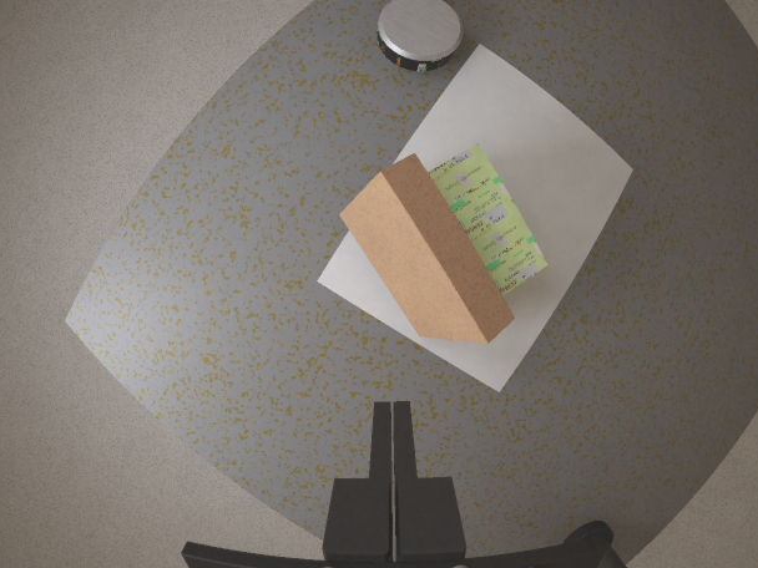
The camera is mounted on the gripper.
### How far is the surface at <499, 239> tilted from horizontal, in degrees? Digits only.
0

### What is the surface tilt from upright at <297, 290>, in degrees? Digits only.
90

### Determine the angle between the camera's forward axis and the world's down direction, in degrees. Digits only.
7

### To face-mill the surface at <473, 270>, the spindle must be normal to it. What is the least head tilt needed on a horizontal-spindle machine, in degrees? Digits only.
69

